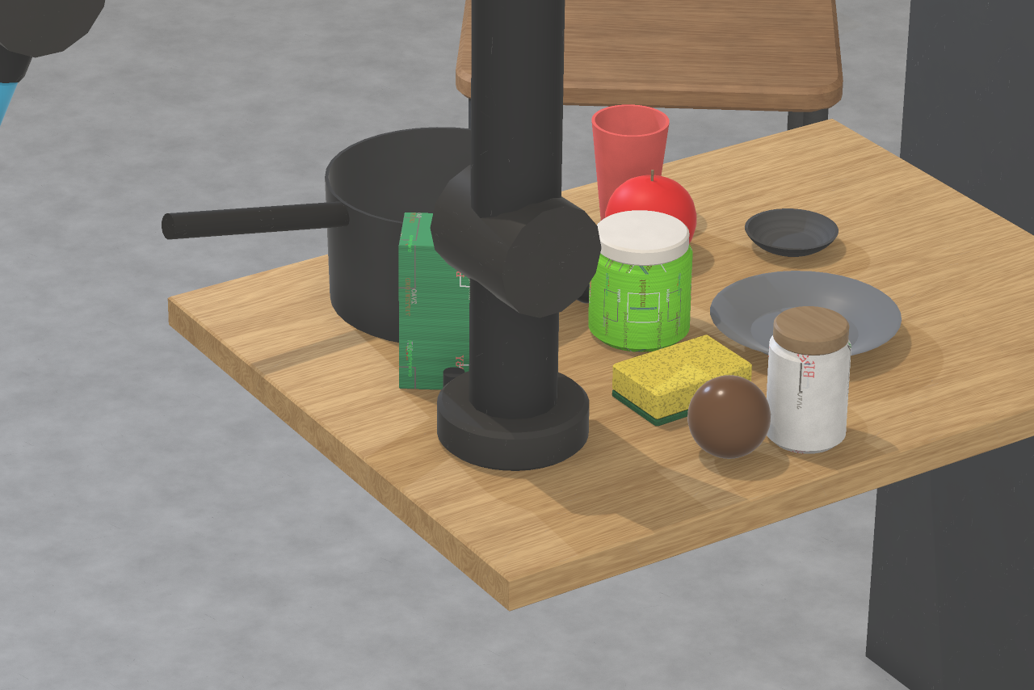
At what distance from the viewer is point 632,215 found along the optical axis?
3.032m

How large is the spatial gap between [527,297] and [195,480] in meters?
1.423

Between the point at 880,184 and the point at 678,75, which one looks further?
the point at 678,75

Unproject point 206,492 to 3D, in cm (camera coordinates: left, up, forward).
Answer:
(35.8, -17.0, 410.4)

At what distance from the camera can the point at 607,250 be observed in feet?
9.801

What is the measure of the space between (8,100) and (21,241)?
2.265m

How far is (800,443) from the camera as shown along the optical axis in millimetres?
2859

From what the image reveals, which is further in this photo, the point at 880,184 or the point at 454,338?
the point at 880,184

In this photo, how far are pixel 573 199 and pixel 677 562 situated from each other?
802 mm

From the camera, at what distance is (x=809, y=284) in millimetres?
3102

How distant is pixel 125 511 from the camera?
4.064 metres

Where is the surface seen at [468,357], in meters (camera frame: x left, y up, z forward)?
(0.040, -0.010, 2.940)

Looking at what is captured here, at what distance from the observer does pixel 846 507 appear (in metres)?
4.090

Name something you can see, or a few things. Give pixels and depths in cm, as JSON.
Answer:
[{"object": "cup", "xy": [627, 146], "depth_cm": 317.4}, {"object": "bowl", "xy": [791, 231], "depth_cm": 322.0}]

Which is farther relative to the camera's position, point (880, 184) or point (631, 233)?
point (880, 184)

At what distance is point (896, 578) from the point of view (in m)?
3.728

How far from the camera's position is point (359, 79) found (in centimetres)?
514.9

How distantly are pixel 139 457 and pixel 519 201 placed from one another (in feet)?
4.947
